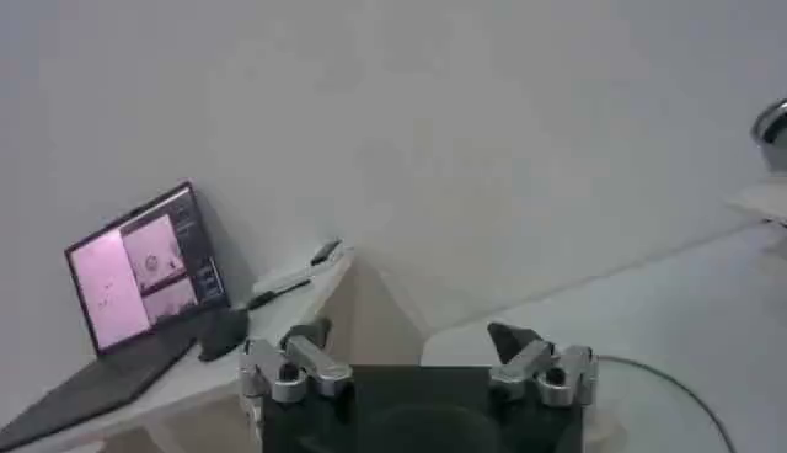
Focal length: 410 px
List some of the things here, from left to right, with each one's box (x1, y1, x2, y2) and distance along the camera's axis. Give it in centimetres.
- black laptop: [0, 182, 229, 452]; 83.2 cm
- black computer mouse: [199, 310, 248, 362]; 54.9 cm

